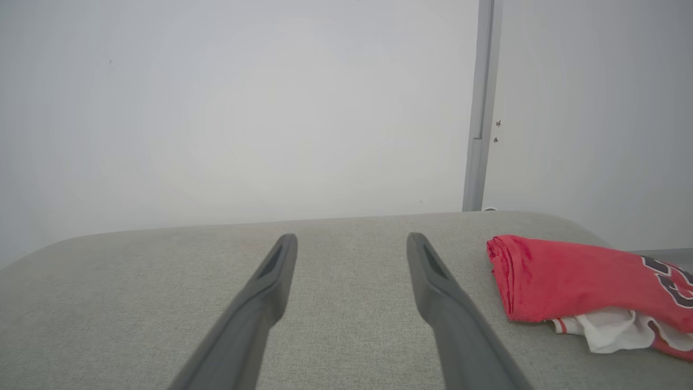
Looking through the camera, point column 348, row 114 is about 612 millimeters away.
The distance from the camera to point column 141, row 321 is 294 millimeters.
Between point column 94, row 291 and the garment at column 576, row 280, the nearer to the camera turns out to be the garment at column 576, row 280.
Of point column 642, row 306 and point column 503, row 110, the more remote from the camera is point column 503, row 110.
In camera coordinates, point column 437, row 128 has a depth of 617 millimeters.
